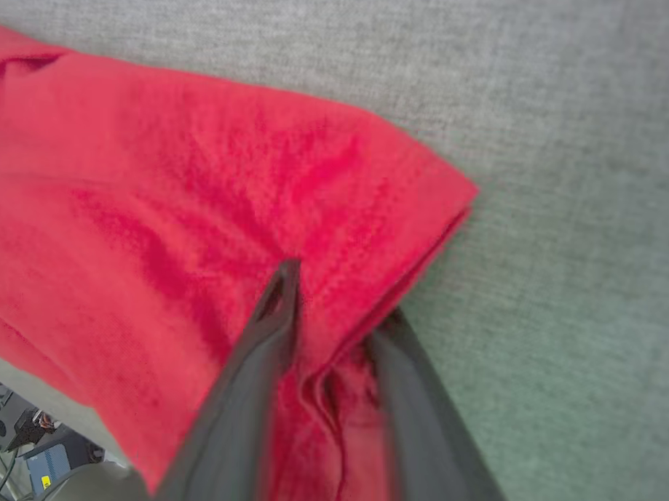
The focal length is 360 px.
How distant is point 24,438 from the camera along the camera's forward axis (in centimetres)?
47.4

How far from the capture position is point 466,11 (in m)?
0.082

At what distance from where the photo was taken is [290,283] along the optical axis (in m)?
0.090

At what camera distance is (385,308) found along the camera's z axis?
0.273ft

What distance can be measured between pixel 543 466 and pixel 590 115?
3.42 inches

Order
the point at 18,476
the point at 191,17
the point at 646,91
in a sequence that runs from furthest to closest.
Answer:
1. the point at 18,476
2. the point at 191,17
3. the point at 646,91

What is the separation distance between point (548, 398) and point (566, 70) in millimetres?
77

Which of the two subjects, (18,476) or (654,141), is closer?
(654,141)

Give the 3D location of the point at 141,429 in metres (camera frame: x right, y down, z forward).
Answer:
(-0.064, 0.059, 0.113)

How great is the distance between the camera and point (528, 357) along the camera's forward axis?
3.49 inches

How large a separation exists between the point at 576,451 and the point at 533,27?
10.2 centimetres

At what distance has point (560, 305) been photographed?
0.085 metres

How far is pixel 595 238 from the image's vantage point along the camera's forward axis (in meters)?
0.081

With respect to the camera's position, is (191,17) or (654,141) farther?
(191,17)

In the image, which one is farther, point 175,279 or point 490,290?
point 175,279

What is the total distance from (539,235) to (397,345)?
43 mm

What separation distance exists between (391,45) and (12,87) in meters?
0.124

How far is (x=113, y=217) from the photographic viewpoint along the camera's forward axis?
11.3 cm

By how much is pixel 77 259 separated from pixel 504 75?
13.9 cm

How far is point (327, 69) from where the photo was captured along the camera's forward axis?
0.092 m

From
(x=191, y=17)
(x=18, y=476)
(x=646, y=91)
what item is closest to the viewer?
(x=646, y=91)

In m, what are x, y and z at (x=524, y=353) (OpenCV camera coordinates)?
(0.047, 0.026, 0.089)

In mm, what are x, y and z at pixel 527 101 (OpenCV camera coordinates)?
(44, -34, 81)
